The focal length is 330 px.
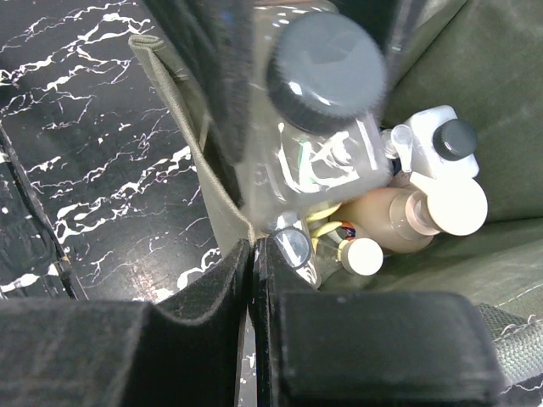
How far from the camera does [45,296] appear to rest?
390 mm

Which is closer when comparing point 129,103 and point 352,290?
point 352,290

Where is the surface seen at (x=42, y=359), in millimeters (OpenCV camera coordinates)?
(-21, 14, 30)

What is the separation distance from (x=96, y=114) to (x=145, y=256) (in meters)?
0.196

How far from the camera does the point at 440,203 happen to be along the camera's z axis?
248mm

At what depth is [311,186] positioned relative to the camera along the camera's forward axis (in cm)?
11.0

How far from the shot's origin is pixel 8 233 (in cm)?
39.6

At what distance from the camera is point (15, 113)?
1.373ft

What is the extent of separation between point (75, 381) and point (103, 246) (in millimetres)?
424

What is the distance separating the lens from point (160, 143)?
1.431ft

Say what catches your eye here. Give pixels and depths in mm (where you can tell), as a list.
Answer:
- white bottle (437, 136): 297 mm
- yellow white-capped bottle (365, 256): 274 mm
- small clear round bottle (293, 246)
- tan pump bottle (424, 212): 261 mm

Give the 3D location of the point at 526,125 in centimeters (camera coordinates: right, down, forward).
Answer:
(19.2, -6.2, 24.9)

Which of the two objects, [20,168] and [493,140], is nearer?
[493,140]

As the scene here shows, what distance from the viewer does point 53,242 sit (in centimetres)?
40.1

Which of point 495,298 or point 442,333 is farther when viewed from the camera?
point 495,298

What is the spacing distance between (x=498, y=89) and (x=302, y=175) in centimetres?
24.0

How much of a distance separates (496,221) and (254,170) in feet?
0.974

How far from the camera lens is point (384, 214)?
1.053 ft
